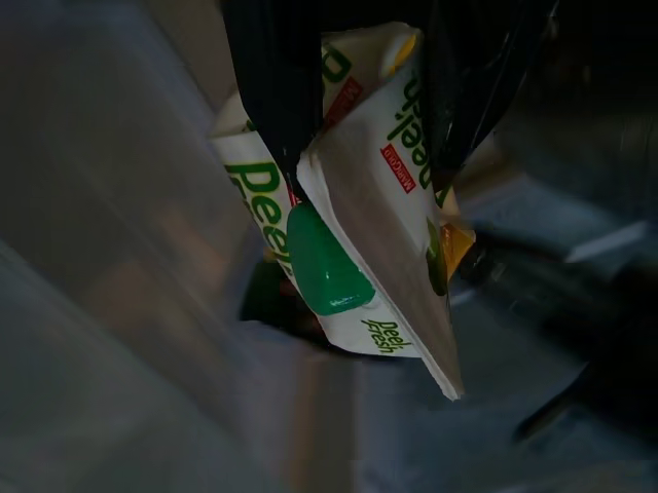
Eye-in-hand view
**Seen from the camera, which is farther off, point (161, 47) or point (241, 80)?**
Point (161, 47)

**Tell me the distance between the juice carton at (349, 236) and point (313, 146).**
~0.016 m

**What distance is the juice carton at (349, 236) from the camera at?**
~0.069 m

